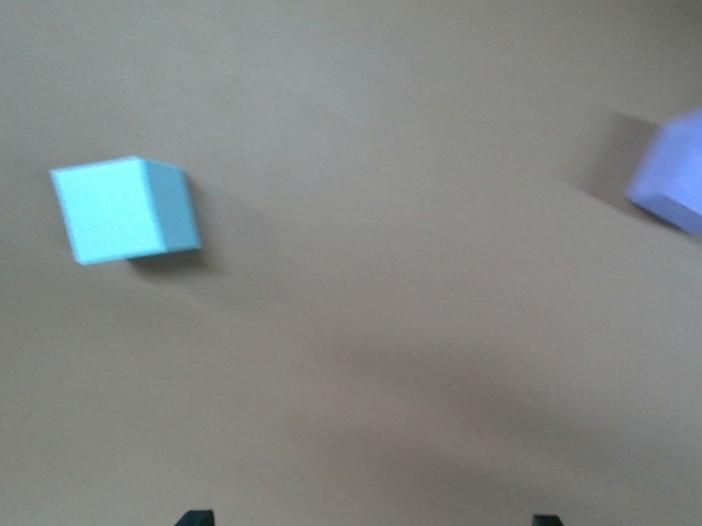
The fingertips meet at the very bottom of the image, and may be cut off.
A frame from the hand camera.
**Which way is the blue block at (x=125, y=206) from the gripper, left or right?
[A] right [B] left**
[B]

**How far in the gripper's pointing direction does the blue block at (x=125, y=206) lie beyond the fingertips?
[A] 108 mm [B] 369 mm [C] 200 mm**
[C]

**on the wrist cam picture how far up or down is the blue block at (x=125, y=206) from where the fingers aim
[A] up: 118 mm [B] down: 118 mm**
[A]

